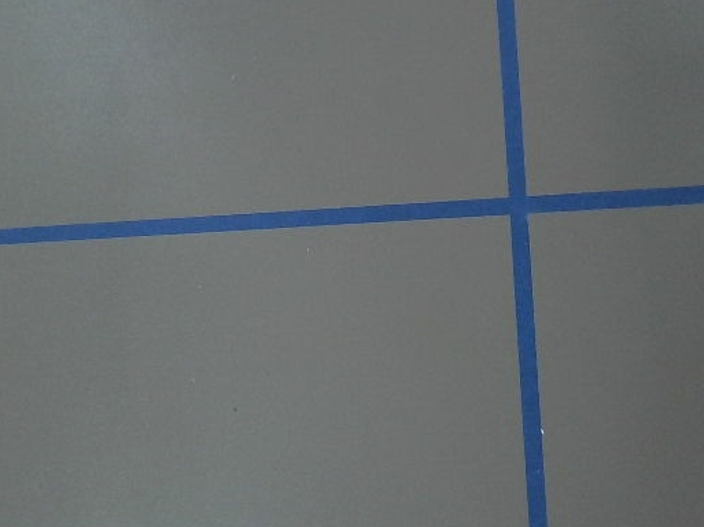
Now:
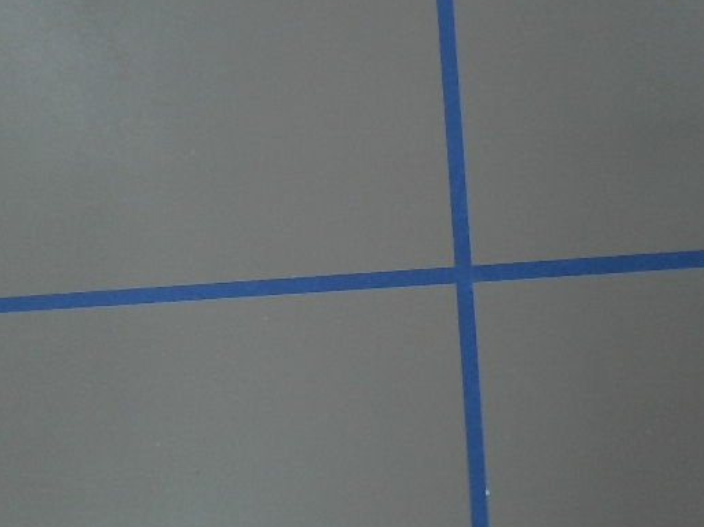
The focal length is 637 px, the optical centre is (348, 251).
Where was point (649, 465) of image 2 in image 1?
out of view
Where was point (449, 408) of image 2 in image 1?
[501, 344]
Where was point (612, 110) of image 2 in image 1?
[677, 35]
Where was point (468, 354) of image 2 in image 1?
[522, 288]
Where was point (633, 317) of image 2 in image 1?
[696, 250]
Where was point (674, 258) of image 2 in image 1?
out of view
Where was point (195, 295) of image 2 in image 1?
[234, 226]
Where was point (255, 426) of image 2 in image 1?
[296, 362]
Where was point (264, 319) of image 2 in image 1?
[306, 251]
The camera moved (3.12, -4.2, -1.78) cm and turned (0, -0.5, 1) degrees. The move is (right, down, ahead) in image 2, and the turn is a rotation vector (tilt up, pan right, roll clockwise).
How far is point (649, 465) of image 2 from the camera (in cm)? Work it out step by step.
In image 1: out of view, so can't triangulate
Estimated depth ≈ 36.5 cm
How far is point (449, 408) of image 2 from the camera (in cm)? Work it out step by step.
In image 1: (501, 344)
Lens distortion: small
Without the rotation = (501, 344) rotated by (0, 0.5, -1) degrees = (508, 341)
Shift in y = 341 - 408 = -67 px
Pixels from centre = 341 - 251 = 90 px
Depth = (focal length · move down - pixels from centre · move ahead) / shift = (637 · (-4.2) - 90 · (-1.78)) / (-67) = (-2675.4 - (-160.2)) / (-67) = -2515.2 / (-67) = 37.5 cm
